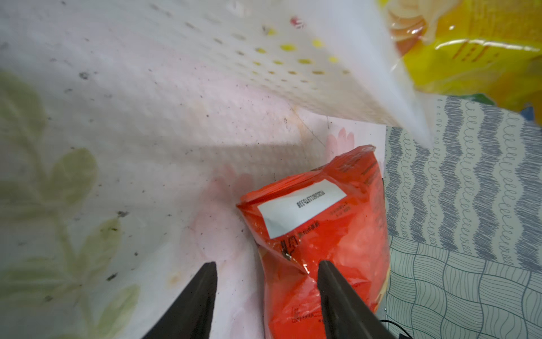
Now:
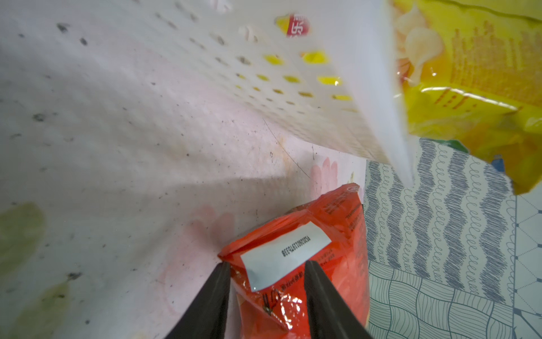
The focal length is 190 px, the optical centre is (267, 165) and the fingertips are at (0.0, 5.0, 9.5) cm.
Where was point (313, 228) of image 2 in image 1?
[328, 184]
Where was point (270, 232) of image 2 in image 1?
[285, 187]
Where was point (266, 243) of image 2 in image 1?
[282, 197]
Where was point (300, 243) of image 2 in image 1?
[315, 196]
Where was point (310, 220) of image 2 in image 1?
[324, 178]
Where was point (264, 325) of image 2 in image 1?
[284, 272]
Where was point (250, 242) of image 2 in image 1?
[266, 194]
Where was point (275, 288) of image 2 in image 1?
[293, 235]
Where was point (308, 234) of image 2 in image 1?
[322, 189]
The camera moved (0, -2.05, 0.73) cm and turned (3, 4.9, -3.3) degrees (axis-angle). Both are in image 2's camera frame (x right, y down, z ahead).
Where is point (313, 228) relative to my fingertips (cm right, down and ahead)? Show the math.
In image 1: (328, 184)
Lens distortion: small, but non-square pixels can throw off triangulation
Depth ~ 13.7 cm
Right of the camera ~ 3.3 cm
Down from the camera ~ 4.3 cm
From the fingertips = (right, down, depth) - fingertips = (3.3, 4.3, 13.7) - (0.0, 5.0, 9.5) = (3.3, -0.7, 4.2) cm
If I closed now, would that point be between the fingertips? no
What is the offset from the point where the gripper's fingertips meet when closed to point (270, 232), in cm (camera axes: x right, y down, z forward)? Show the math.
In image 1: (285, 187)
Lens distortion: small
Without the rotation = (285, 187) rotated by (-3, -4.9, 3.3) degrees = (267, 198)
Parallax in y = 198 - 232 = -34 px
Pixels from centre = 198 - 165 = 33 px
Depth = (focal length * move down - pixels from centre * move ahead) / parallax = (190 * (-2.05) - 33 * 0.73) / (-34) = (-389.5 - 24.09) / (-34) = -413.59 / (-34) = 12.2 cm
Right of the camera ~ 0.2 cm
Down from the camera ~ 4.0 cm
From the fingertips = (right, down, depth) - fingertips = (0.2, 4.0, 12.2) - (0.0, 5.0, 9.5) = (0.2, -1.0, 2.7) cm
If I closed now, would that point be between the fingertips? no
